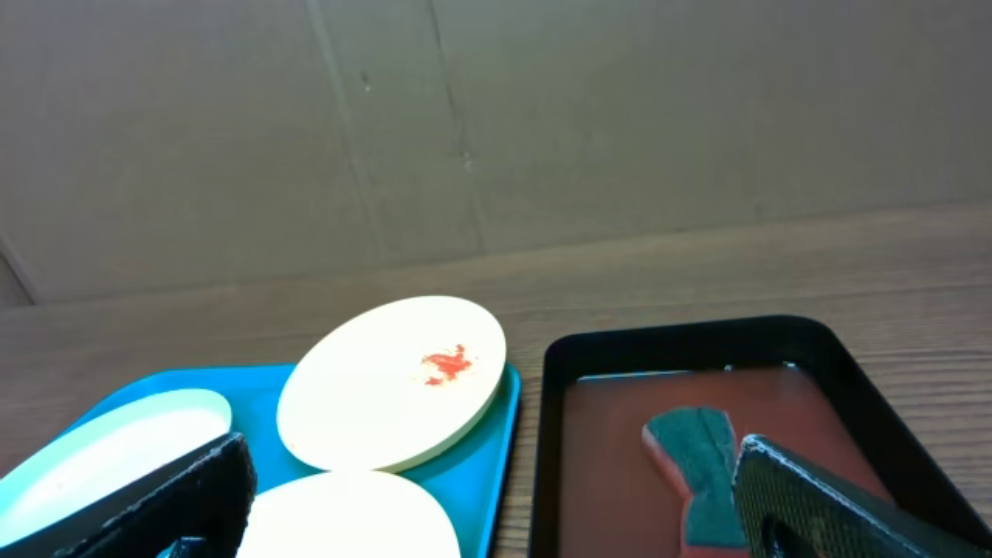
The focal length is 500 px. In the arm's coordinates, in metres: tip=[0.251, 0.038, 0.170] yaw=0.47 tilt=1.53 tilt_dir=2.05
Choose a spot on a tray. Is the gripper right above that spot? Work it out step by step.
Tray: at (462, 473)
Going straight down, the gripper lands: below the image
Gap right in the image ≈ -0.058 m
Gap up in the image ≈ 0.166 m
Image right, in the arm's axes = (cos(yaw), sin(yaw)) = (cos(0.47), sin(0.47)) = (0.892, 0.453)
Image up, in the arm's axes = (-sin(yaw), cos(yaw)) = (-0.453, 0.892)
Move = gap right × image right + gap up × image up = -0.058 × (0.892, 0.453) + 0.166 × (-0.453, 0.892) = (-0.127, 0.122) m
Target = tip + move = (0.251, 0.038) + (-0.127, 0.122) = (0.124, 0.160) m
Length of the move = √((-0.127)² + 0.122²) = 0.176 m
Lined up (within 0.02 m)? 0.176 ≥ 0.02, so no
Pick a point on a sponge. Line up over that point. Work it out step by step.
Sponge: at (687, 434)
Going straight down, the gripper lands: below the image
Gap right in the image ≈ 0.081 m
Gap up in the image ≈ 0.145 m
Image right, in the arm's axes = (cos(yaw), sin(yaw)) = (cos(0.47), sin(0.47)) = (0.892, 0.453)
Image up, in the arm's axes = (-sin(yaw), cos(yaw)) = (-0.453, 0.892)
Move = gap right × image right + gap up × image up = 0.081 × (0.892, 0.453) + 0.145 × (-0.453, 0.892) = (0.007, 0.166) m
Target = tip + move = (0.251, 0.038) + (0.007, 0.166) = (0.258, 0.204) m
Length of the move = √(0.007² + 0.166²) = 0.166 m
Lined up before the move (within 0.02 m)? 0.166 ≥ 0.02, so no
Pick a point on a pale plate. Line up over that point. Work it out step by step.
Pale plate: at (377, 411)
Going straight down, the gripper lands: below the image
Gap right in the image ≈ -0.128 m
Gap up in the image ≈ 0.231 m
Image right, in the arm's axes = (cos(yaw), sin(yaw)) = (cos(0.47), sin(0.47)) = (0.892, 0.453)
Image up, in the arm's axes = (-sin(yaw), cos(yaw)) = (-0.453, 0.892)
Move = gap right × image right + gap up × image up = -0.128 × (0.892, 0.453) + 0.231 × (-0.453, 0.892) = (-0.219, 0.148) m
Target = tip + move = (0.251, 0.038) + (-0.219, 0.148) = (0.032, 0.186) m
Length of the move = √((-0.219)² + 0.148²) = 0.264 m
Lined up before the move (within 0.02 m)? 0.264 ≥ 0.02, so no
